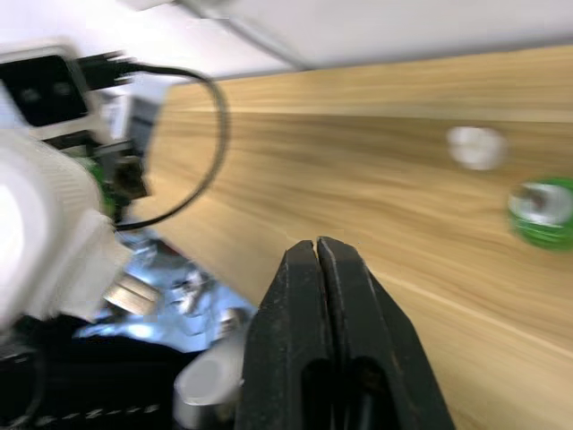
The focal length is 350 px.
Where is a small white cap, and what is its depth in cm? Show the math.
Position in the image: (478, 148)
Edges: (474, 168), (478, 128)
Size in pixels = √((478 - 474)² + (168 - 128)²) = 40 px
Physical size ≈ 3.2 cm
Distance = focal length × physical size / size in pixels = 350 × 3.2 / 40 = 28.0 cm
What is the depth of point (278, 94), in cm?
45.4
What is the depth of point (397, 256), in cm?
28.8
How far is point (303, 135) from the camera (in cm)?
40.5
